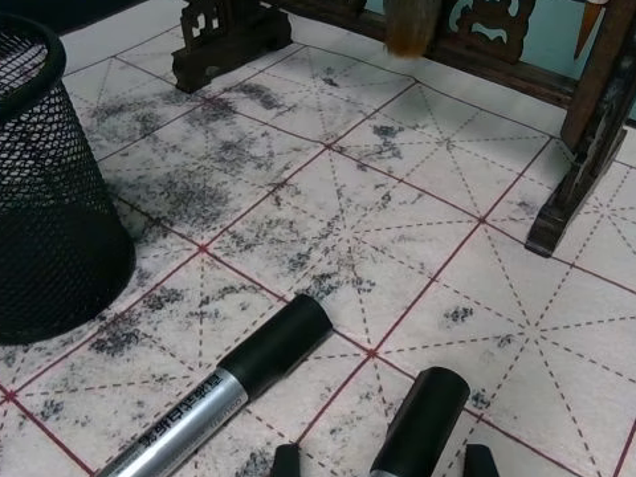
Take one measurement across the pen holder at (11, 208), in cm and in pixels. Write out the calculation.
Actual span ≈ 12.2 cm
Edge pixels: (36, 23), (36, 341)
Span in the image = 341 − 23 = 318 px
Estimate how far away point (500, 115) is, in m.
0.336
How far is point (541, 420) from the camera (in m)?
0.199
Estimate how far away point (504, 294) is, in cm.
24.0
